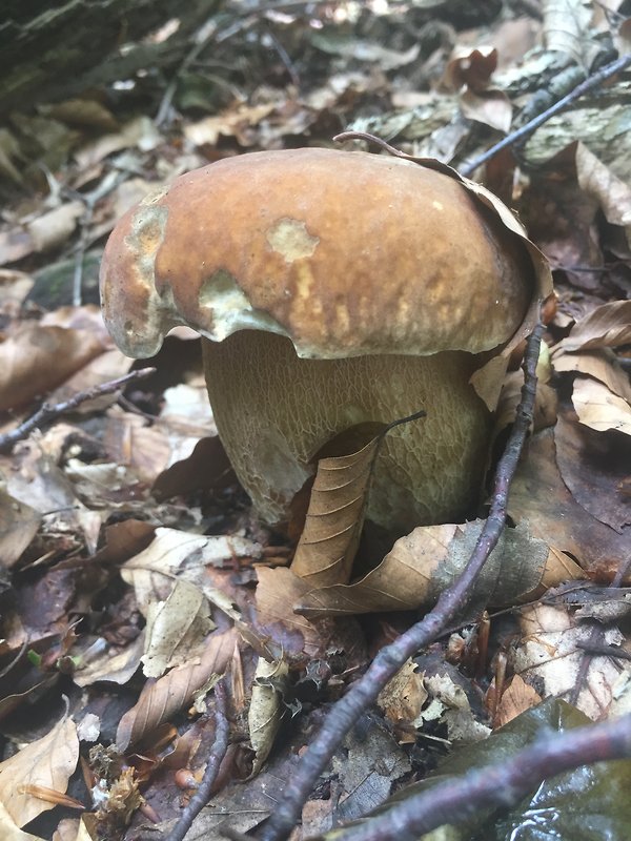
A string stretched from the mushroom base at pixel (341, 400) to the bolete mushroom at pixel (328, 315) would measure 1.7 in.
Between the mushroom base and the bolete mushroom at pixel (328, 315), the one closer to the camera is the bolete mushroom.
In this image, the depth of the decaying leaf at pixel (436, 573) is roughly 9.3 in.
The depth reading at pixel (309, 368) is 9.5 in.
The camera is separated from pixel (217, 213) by 8.3 in.
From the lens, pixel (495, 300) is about 8.6 in away.
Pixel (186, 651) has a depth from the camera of 10.1 in.
